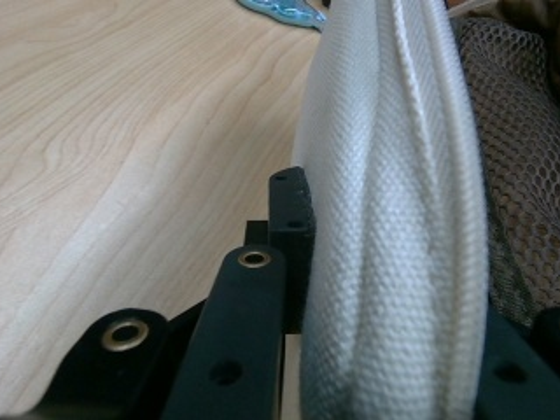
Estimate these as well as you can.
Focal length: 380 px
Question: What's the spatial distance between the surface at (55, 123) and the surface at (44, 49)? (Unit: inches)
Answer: 2.5 in

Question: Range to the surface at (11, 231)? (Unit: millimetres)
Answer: 173 mm

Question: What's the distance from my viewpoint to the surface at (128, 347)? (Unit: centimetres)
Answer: 6.0 cm

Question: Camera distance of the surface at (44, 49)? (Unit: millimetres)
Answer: 239 mm

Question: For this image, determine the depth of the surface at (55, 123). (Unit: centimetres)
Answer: 21.1 cm

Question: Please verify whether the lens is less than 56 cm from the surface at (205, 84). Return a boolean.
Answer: true

